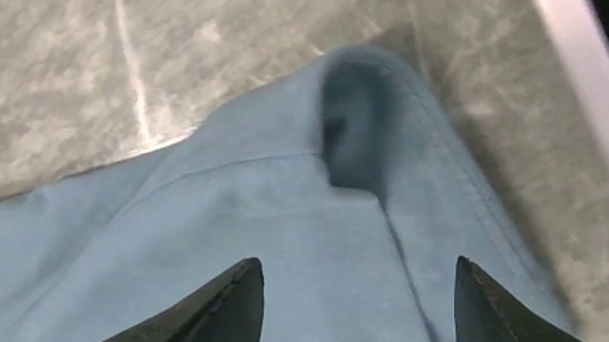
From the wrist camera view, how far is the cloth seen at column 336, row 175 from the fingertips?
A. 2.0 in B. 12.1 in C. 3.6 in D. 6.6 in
C

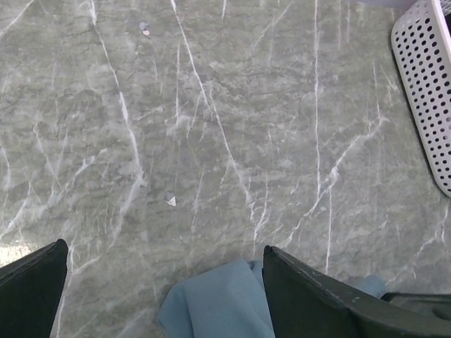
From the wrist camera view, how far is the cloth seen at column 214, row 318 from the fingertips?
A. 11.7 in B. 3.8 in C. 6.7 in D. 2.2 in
C

